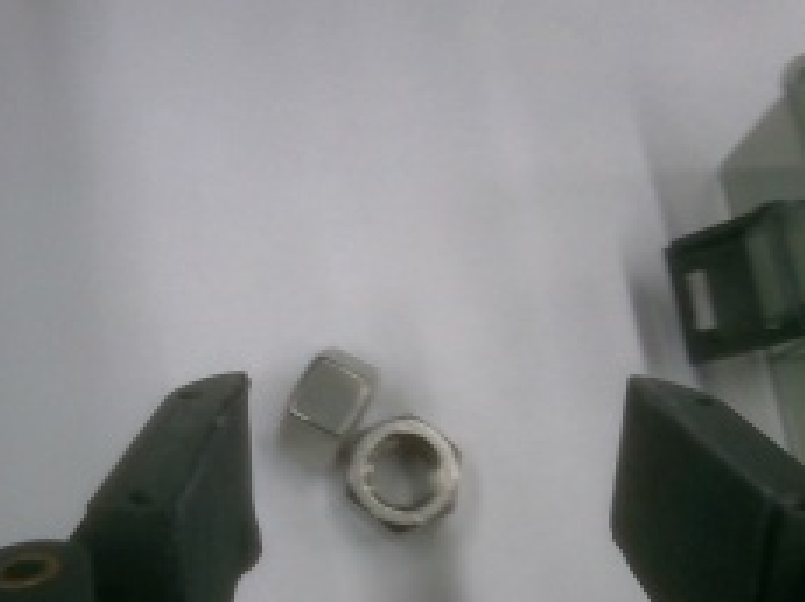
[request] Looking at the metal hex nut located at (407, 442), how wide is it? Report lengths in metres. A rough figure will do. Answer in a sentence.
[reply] To fit around the metal hex nut located at (407, 442), the fingers should spread 0.02m.
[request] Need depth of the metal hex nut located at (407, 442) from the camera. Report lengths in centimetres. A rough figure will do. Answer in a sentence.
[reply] Measured from the camera, the metal hex nut located at (407, 442) is 15cm away.
